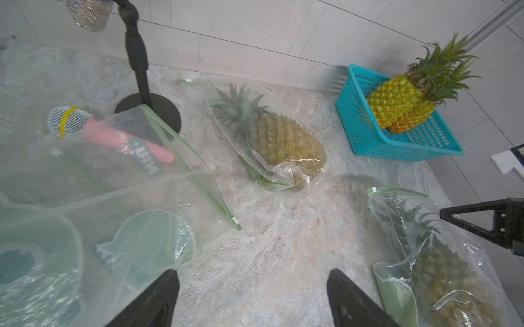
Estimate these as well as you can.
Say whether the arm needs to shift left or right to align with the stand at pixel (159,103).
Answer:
left
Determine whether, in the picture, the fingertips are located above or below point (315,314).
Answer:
above
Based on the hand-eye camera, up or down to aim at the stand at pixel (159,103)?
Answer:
up
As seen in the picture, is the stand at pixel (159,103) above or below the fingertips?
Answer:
above
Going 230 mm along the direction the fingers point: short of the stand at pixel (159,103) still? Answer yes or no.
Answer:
yes
